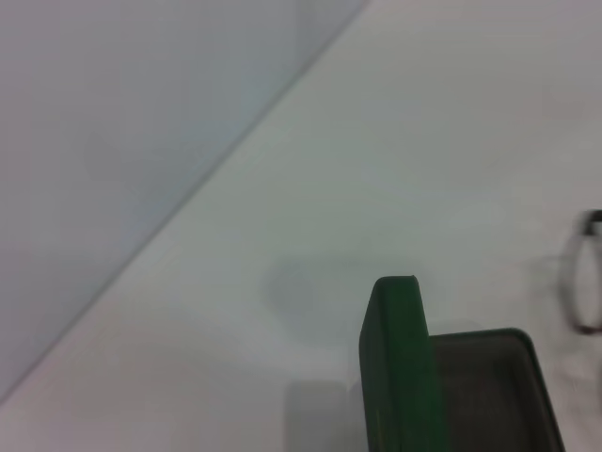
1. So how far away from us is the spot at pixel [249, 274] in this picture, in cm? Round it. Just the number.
37
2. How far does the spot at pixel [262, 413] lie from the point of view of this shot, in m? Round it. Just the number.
0.31
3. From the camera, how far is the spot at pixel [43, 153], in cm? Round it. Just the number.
27
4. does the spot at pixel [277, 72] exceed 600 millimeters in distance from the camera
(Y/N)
N
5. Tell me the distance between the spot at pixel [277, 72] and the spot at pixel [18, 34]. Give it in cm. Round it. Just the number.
23
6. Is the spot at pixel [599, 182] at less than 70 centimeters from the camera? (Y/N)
Y
